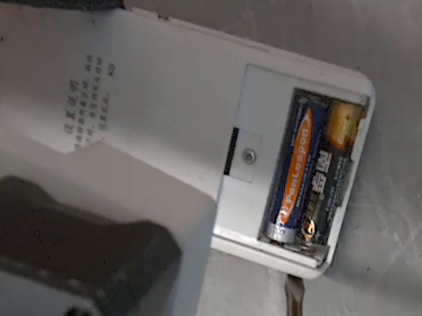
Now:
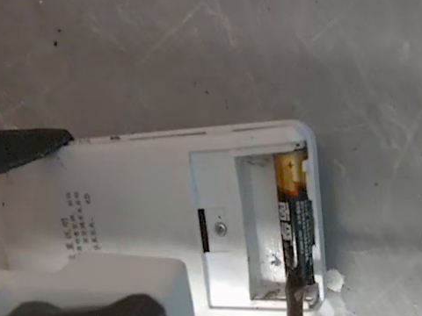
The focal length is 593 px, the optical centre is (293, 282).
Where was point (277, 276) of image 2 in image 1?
moved
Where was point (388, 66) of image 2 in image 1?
[411, 157]
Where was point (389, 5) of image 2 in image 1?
out of view
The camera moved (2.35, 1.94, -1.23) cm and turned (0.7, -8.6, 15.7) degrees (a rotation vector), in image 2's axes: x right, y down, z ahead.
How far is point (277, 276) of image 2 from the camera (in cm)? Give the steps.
Match in image 1: it moved, so can't triangulate
Depth ~ 20.2 cm
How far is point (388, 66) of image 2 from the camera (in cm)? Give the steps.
Match in image 1: (411, 157)
Lens distortion: small, but non-square pixels can throw off triangulation
Depth ~ 20.0 cm
